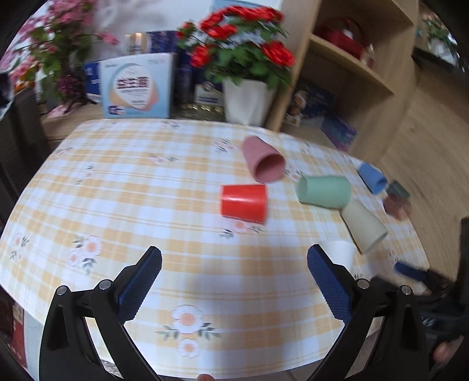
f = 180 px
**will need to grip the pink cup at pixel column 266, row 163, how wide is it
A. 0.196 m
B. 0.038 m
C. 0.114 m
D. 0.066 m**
D. 0.066 m

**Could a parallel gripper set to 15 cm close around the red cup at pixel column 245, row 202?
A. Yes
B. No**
A. Yes

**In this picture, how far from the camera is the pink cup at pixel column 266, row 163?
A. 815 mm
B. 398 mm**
B. 398 mm

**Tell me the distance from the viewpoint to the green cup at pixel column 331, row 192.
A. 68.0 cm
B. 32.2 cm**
B. 32.2 cm

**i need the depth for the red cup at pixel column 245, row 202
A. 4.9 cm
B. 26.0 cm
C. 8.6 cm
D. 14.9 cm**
B. 26.0 cm

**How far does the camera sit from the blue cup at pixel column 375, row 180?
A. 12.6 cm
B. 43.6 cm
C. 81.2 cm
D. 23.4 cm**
B. 43.6 cm

